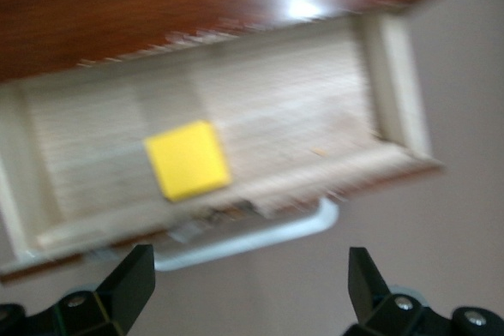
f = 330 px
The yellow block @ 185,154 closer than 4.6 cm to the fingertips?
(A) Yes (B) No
B
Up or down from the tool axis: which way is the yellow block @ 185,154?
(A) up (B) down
A
